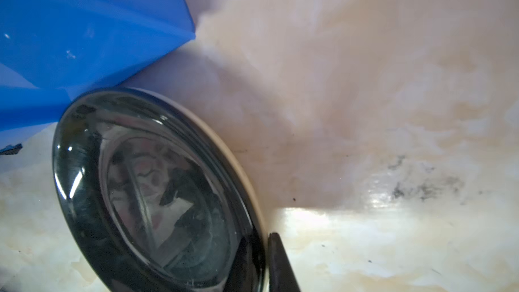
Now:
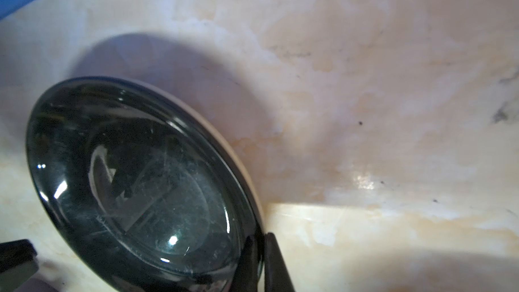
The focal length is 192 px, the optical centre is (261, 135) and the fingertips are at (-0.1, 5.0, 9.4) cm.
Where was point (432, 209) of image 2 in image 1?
[370, 269]
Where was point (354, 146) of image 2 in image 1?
[295, 218]
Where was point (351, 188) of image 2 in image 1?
[300, 251]
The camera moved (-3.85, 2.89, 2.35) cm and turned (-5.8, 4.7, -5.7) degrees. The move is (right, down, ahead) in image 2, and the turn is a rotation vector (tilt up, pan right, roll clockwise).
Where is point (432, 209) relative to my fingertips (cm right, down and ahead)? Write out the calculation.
Match in image 1: (370, 269)
Lens distortion: small
Corrected for the turn = (370, 269) rotated by (5.8, -4.7, 5.7) degrees = (333, 246)
Parallax in x = 333 - 432 = -99 px
Pixels from centre = 333 - 261 = 72 px
Depth = (focal length × move right - pixels from centre × move ahead) / parallax = (192 × (-3.85) - 72 × 2.35) / (-99) = (-739.2 - 169.2) / (-99) = -908.4 / (-99) = 9.2 cm
Right of the camera ≈ 8.2 cm
Down from the camera ≈ 3.3 cm
Offset = (right, down, depth) - fingertips = (8.2, 3.3, 9.2) - (-0.1, 5.0, 9.4) = (8.3, -1.7, -0.2) cm
Between the fingers? no
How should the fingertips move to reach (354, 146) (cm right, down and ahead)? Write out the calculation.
Match in image 1: (295, 218)
Lens distortion: small
Corrected for the turn = (295, 218) rotated by (5.8, -4.7, 5.7) degrees = (271, 197)
Parallax in x = 271 - 354 = -83 px
Pixels from centre = 271 - 261 = 10 px
Depth = (focal length × move right - pixels from centre × move ahead) / parallax = (192 × (-3.85) - 10 × 2.35) / (-83) = (-739.2 - 23.5) / (-83) = -762.7 / (-83) = 9.2 cm
Right of the camera = (x - centre x) × depth / focal length = (354 - 261) × 9.2 / 192 = 4.5 cm
Down from the camera = (y - centre y) × depth / focal length = (146 - 135) × 9.2 / 192 = 0.5 cm
Offset = (right, down, depth) - fingertips = (4.5, 0.5, 9.2) - (-0.1, 5.0, 9.4) = (4.6, -4.5, -0.2) cm
Between the fingers? no
